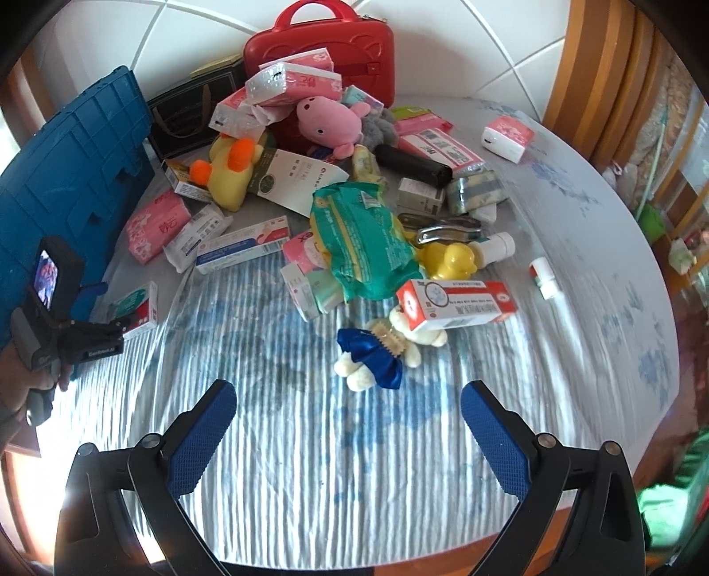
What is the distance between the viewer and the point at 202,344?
29.1cm

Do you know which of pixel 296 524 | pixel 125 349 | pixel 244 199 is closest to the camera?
pixel 296 524

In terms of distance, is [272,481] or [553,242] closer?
[272,481]

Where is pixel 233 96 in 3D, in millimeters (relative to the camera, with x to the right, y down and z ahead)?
(-171, -293, 279)

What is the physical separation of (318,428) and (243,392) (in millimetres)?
91

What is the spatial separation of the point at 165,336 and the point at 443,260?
1.178ft

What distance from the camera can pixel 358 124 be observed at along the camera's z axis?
0.339 m

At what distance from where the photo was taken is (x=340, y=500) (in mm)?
206

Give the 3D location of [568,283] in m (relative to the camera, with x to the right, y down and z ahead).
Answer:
(0.303, -0.025, 0.291)

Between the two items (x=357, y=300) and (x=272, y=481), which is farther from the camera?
(x=357, y=300)

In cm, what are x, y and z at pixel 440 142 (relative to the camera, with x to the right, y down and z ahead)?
(13.7, -24.6, 35.4)

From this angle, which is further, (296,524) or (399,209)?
(399,209)

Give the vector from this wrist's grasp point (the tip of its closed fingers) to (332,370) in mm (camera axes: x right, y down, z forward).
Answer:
(-21, 35, 143)

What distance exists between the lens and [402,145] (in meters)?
0.367

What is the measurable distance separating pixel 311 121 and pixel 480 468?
18.23 inches

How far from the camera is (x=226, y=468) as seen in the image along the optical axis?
22.3 centimetres

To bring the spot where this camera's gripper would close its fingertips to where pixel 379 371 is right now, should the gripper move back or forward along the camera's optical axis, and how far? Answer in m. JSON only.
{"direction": "forward", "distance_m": 0.109}

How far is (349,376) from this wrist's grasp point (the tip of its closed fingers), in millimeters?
122

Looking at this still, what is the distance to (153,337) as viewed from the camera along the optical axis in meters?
0.295

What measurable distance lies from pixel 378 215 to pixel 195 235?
10.39 inches

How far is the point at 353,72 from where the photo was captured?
398 mm

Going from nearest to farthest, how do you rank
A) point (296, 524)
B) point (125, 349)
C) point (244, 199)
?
point (296, 524)
point (125, 349)
point (244, 199)

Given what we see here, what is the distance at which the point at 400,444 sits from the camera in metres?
0.231

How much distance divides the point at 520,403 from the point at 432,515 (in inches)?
5.77

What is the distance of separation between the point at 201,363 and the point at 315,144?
0.356 meters

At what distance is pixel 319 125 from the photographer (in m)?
0.317

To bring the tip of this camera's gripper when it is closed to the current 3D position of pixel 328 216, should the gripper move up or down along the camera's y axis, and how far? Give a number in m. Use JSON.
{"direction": "up", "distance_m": 0.125}
